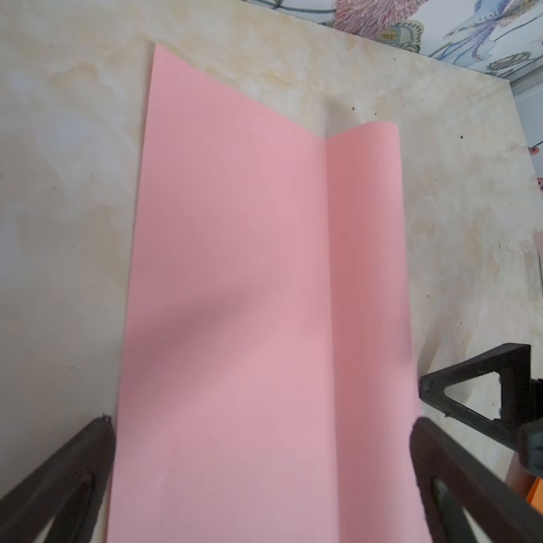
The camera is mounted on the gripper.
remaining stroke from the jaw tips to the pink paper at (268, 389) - 3 cm
